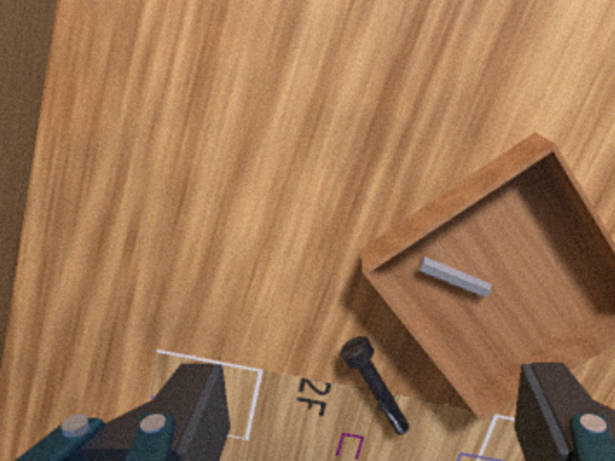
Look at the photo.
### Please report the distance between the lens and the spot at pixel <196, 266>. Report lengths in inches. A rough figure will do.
10 inches.

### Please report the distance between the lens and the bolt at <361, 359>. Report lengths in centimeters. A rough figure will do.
24 centimeters.

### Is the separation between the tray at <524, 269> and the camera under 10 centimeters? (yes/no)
No.

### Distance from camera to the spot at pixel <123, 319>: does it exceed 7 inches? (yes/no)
Yes.

